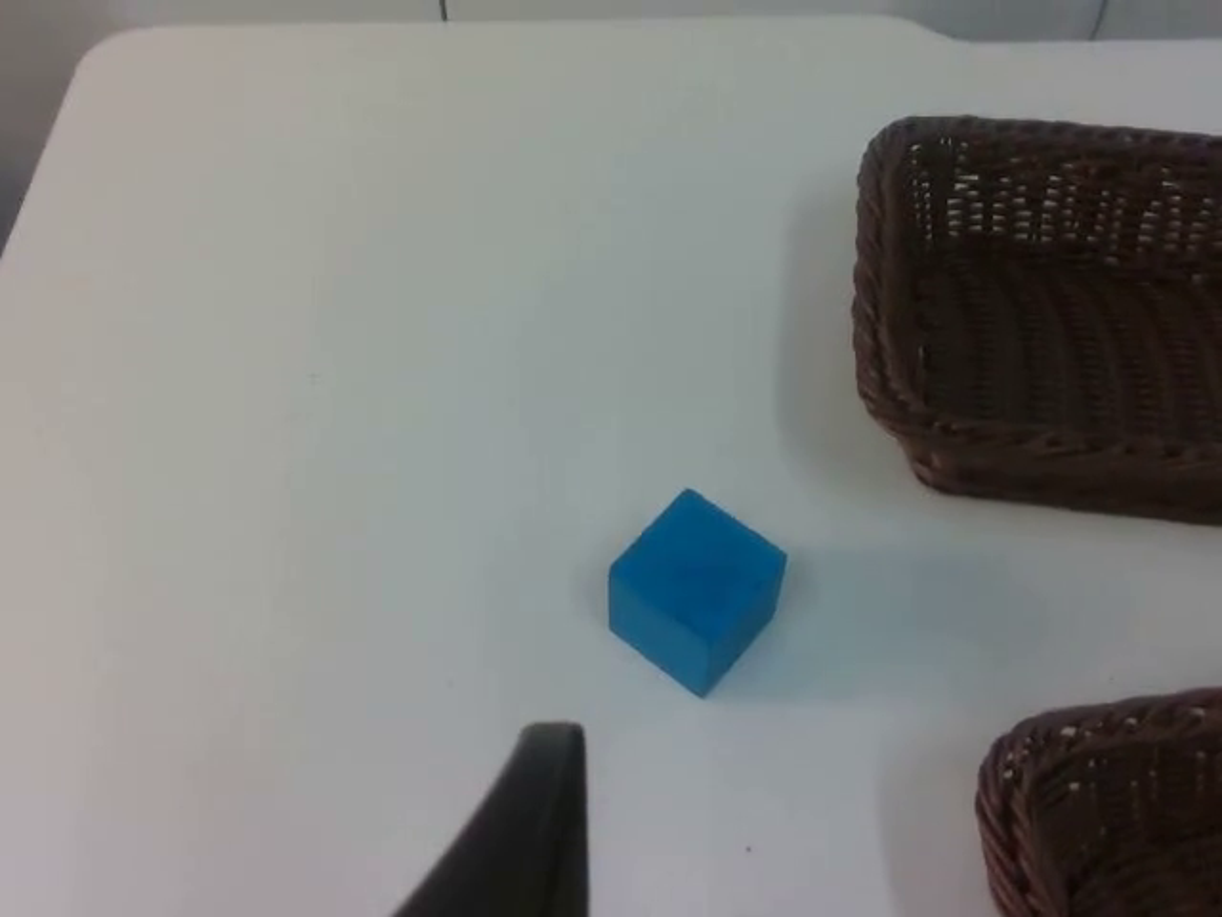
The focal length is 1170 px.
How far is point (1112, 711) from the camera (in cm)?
38.9
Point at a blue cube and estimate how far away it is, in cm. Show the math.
Pixel: (699, 591)
Opposite edges: (643, 654), (744, 524)
Span in pixels = sqrt((744 - 643)**2 + (654 - 524)**2) = 165 px
True span ~ 6.6 cm
Distance = focal length * true span / span in pixels = 1170 * 6.6 / 165 = 46.8 cm
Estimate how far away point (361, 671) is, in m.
0.466
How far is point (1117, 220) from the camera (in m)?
0.557
